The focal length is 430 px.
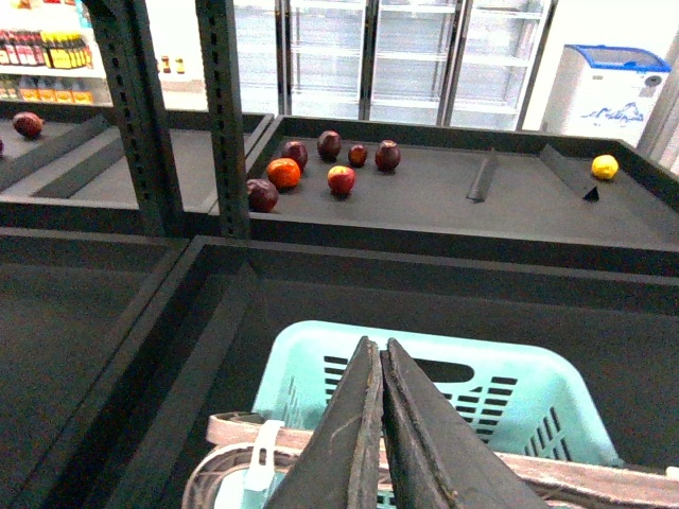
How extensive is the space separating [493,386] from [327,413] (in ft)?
1.295

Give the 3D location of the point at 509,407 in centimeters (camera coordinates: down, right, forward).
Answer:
(15.0, 17.4, 43.0)

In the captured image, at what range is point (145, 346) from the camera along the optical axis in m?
0.576

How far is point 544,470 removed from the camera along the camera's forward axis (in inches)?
7.89

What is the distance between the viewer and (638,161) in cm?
133.7

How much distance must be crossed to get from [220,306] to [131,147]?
307 millimetres

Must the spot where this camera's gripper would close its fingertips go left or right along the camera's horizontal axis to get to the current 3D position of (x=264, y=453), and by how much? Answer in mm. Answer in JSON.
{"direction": "left", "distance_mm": 45}

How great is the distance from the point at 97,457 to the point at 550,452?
474 mm

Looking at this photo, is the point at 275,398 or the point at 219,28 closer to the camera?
the point at 275,398

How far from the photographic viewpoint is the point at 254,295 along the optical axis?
2.442 feet

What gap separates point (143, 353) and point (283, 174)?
0.654 m

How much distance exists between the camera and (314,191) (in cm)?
114.8

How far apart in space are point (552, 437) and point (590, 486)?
0.223 meters

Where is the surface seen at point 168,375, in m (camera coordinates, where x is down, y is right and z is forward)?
(0.162, -0.240, 0.592)

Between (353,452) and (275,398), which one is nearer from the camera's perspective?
(353,452)

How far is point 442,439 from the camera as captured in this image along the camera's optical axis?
2.53 inches

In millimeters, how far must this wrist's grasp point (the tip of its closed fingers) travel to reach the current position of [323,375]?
351

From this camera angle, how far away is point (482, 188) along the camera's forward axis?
1.218m

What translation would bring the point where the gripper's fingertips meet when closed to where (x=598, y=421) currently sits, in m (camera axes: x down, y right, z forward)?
(0.112, 0.206, 0.246)

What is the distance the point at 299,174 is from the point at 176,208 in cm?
40.4

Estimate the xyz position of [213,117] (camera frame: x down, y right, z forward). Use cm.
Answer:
(-22.5, -19.6, 66.1)

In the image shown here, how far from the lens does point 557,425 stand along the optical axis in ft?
1.311

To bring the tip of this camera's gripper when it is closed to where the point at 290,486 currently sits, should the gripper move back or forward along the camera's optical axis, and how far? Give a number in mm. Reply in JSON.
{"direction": "back", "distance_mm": 45}

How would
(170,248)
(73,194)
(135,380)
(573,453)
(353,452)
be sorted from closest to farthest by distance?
1. (353,452)
2. (573,453)
3. (135,380)
4. (170,248)
5. (73,194)

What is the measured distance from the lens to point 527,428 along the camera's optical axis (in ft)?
1.402

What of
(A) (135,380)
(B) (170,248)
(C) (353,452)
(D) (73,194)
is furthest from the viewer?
(D) (73,194)
